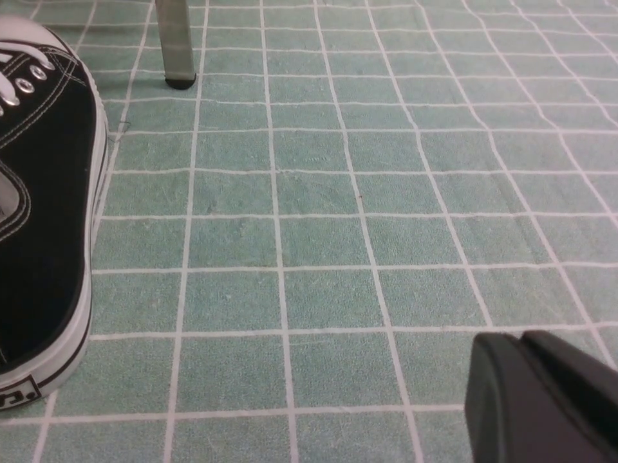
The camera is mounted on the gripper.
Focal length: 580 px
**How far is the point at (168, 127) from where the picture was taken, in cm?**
36 centimetres

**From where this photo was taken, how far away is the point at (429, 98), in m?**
0.40 metres

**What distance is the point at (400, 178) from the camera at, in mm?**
334 millimetres

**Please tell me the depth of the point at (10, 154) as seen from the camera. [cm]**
24 centimetres

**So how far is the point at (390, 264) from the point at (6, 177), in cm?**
17 centimetres

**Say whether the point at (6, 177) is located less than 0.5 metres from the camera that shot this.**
yes

